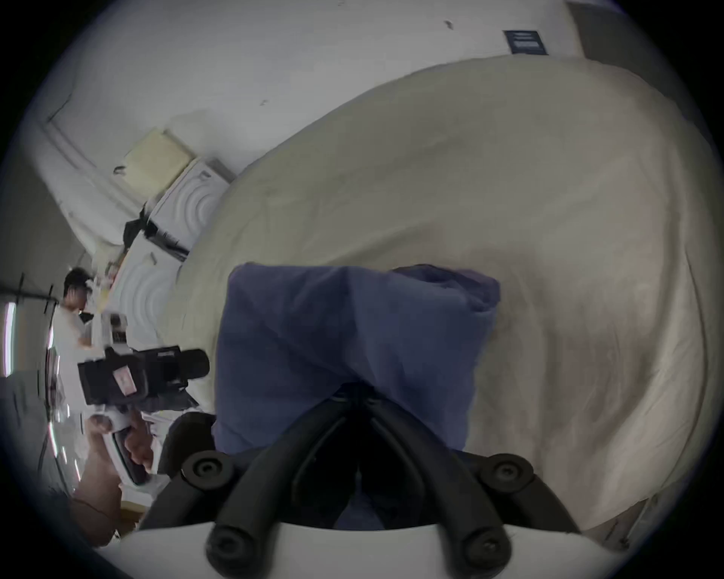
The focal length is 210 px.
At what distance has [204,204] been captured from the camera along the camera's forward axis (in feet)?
3.47

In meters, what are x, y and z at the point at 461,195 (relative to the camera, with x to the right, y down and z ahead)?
(0.086, -0.081, 0.161)

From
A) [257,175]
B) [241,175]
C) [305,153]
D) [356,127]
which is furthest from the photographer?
[241,175]

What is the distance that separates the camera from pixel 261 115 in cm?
85.7

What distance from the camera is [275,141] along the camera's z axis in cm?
102.5

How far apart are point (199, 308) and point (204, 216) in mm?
1057

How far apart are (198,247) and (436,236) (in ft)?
3.17

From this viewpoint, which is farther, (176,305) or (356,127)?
(176,305)

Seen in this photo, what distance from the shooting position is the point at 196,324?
1.190 ft

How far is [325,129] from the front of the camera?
48.5 centimetres

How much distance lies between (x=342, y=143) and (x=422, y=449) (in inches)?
16.96

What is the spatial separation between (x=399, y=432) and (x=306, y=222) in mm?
261

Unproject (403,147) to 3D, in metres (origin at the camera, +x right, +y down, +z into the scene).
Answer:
(0.053, -0.182, 0.232)

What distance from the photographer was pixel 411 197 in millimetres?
189

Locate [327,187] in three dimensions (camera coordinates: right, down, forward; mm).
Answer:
(-48, -143, 277)

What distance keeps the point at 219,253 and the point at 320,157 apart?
12.83 inches

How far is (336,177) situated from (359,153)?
0.06 metres

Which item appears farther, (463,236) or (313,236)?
(313,236)

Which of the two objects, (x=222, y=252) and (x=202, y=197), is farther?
(x=202, y=197)

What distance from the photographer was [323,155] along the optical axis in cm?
35.3

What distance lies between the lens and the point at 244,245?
35.2 centimetres

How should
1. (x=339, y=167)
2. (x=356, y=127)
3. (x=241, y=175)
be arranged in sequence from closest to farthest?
(x=339, y=167) → (x=356, y=127) → (x=241, y=175)

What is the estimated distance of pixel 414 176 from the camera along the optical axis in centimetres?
19.8
